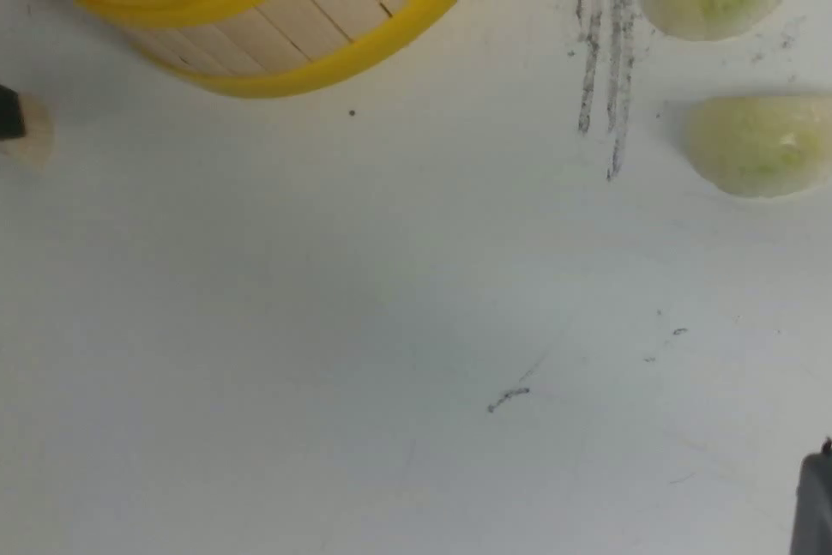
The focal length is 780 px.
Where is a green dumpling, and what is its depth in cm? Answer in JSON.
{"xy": [780, 141], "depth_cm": 22.9}
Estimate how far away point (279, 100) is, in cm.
31.0
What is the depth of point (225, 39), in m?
0.267
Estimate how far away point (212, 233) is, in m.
0.310
